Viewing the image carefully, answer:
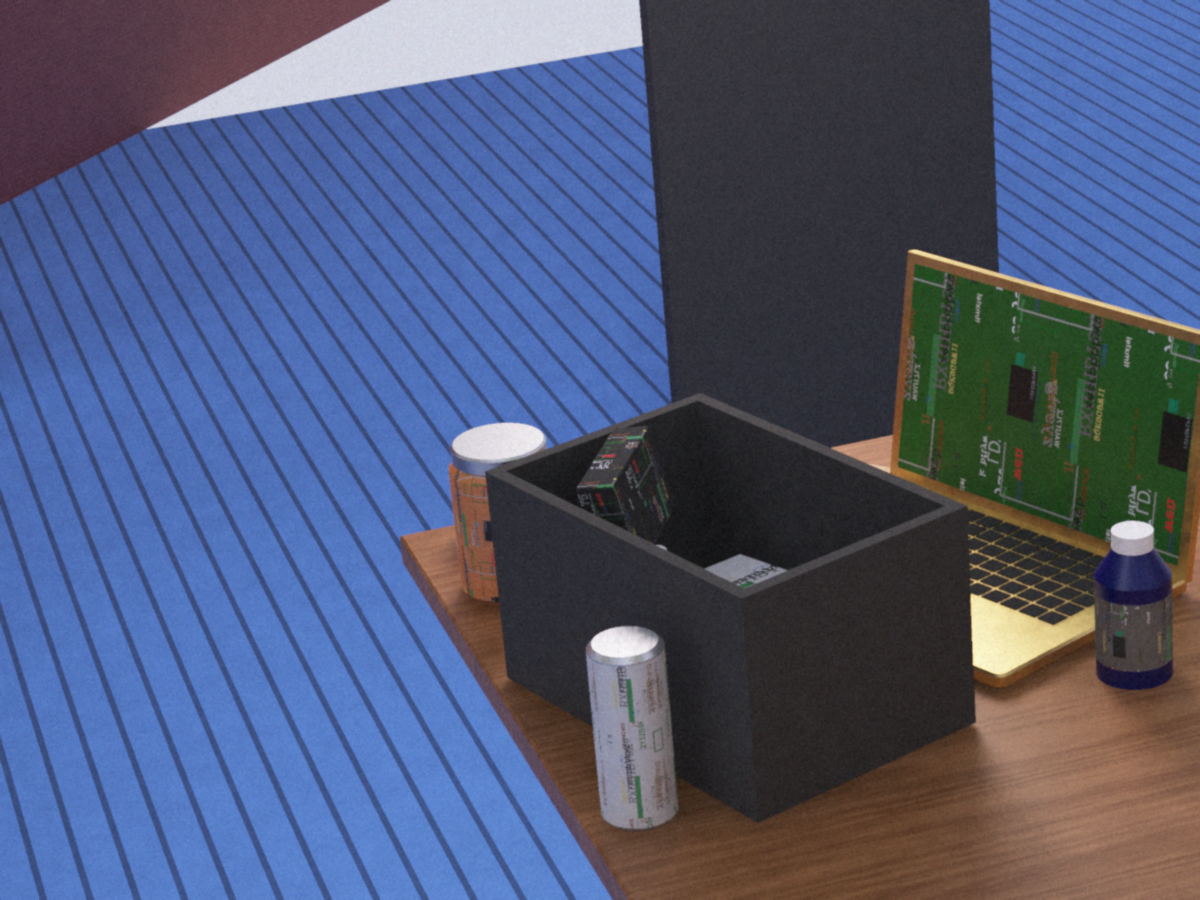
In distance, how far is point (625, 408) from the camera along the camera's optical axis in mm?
5074

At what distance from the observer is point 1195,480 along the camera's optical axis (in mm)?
2322

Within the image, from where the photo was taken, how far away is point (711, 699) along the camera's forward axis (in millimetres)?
2089

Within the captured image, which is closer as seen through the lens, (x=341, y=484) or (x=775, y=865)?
(x=775, y=865)

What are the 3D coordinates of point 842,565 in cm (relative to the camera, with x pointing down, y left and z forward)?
(7.8, -16.3, 206.8)

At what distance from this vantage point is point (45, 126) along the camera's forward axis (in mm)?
6463

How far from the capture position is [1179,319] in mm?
5231

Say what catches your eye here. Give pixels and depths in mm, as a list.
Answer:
- laptop (1044, 445): 2433 mm
- can (632, 728): 2059 mm

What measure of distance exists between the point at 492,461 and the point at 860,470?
0.328m

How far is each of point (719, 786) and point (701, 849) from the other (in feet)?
0.202

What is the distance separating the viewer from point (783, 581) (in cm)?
203.9

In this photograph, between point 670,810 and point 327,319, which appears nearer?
point 670,810

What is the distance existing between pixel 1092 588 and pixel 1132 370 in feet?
0.556

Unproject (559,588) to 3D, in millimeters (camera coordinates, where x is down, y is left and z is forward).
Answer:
(100, 29, 2211)

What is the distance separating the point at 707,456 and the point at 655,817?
36.1cm

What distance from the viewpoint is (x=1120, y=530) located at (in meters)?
2.201

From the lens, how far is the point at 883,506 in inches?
86.05

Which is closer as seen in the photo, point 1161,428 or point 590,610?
point 590,610
